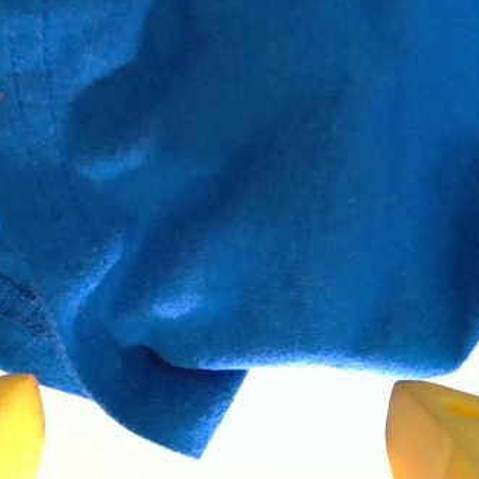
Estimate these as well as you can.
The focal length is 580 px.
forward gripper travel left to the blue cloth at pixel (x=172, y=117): 4.7 centimetres
